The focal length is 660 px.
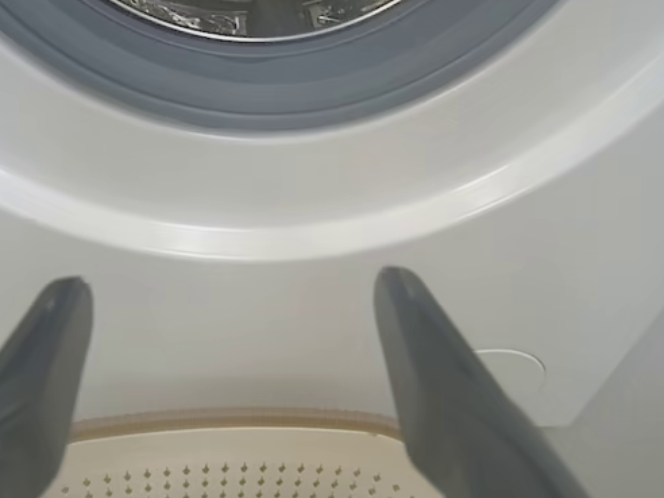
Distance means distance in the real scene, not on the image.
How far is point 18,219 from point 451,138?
0.761 feet

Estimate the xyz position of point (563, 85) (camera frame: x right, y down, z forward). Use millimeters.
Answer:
(116, -83, 350)

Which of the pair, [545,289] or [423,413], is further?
[545,289]

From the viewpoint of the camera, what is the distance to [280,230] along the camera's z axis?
383 millimetres

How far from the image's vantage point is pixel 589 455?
58.3 centimetres

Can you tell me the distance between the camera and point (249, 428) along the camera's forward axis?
401 mm

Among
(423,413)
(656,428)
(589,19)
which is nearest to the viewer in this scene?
(423,413)

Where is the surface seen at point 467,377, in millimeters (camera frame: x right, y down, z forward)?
(16, 15, 83)

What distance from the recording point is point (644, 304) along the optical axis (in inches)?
18.24

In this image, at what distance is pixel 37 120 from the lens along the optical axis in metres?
0.314

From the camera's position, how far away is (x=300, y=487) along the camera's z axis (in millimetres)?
438

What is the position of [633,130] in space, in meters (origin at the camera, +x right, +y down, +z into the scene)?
(0.152, -0.060, 0.355)

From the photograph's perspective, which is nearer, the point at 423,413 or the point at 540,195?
the point at 423,413

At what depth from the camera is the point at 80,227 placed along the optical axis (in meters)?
0.345

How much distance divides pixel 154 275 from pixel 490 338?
0.230 m

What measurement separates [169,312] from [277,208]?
9.4cm

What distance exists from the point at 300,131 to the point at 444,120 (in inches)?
2.97

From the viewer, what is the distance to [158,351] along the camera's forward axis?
0.424 metres

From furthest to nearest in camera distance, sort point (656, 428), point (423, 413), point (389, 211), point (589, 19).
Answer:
point (656, 428) → point (389, 211) → point (589, 19) → point (423, 413)

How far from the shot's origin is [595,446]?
0.591 m

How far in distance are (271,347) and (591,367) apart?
24.0cm

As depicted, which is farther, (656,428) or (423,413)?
(656,428)

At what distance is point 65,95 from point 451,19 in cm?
18.8
